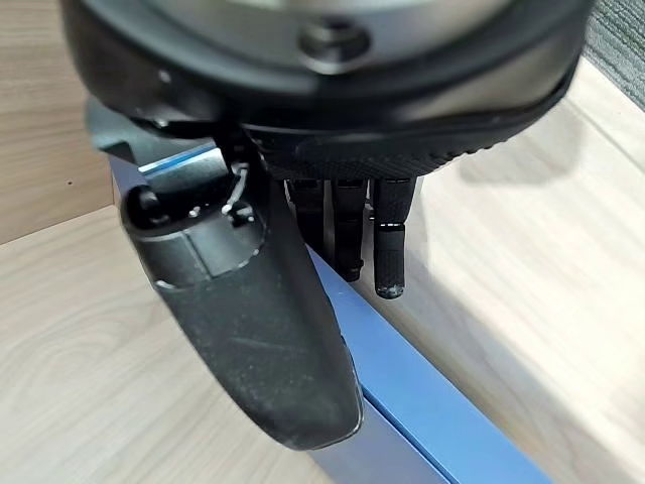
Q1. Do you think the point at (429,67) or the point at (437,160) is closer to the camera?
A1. the point at (429,67)

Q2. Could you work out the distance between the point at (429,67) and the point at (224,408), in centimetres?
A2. 30.6 centimeters

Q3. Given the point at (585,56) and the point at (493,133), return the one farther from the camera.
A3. the point at (585,56)

